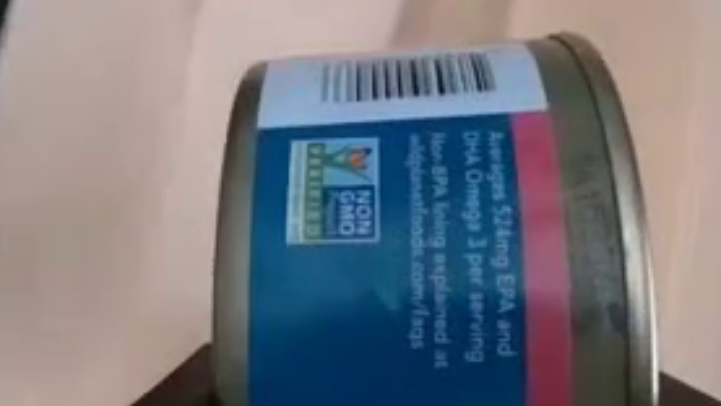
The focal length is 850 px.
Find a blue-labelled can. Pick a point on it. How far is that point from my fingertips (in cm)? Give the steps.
Where the fingertips would meet: pixel (425, 386), depth ≈ 10.9 cm
Blue-labelled can: pixel (425, 342), depth ≈ 8.5 cm
Ahead = object depth - fingertip depth = 8.5 - 10.9 = -2.4 cm
Right of the fingertips ≈ -0.2 cm
Down from the fingertips ≈ -0.8 cm
Distance = sqrt(ahead^2 + right^2 + down^2) = sqrt((-2.4)^2 + (-0.2)^2 + (-0.8)^2) = 2.5 cm
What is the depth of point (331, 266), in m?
0.087
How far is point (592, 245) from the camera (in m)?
0.086
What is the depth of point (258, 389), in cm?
8.7
